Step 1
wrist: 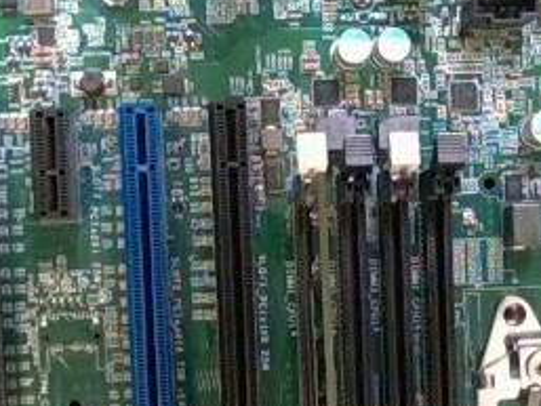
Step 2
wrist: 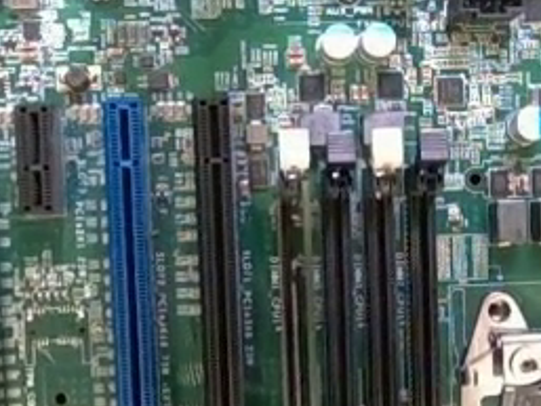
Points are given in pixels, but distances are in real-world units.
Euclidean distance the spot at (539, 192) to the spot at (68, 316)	12.0 centimetres.
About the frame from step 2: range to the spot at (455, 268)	20.4 centimetres.
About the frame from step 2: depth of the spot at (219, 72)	20.4 centimetres.
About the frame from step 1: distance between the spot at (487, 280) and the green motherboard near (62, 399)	10.8 centimetres.
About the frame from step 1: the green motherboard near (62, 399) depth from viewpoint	19.8 centimetres.
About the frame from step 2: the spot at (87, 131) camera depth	20.3 centimetres.
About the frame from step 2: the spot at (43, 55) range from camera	20.3 centimetres.
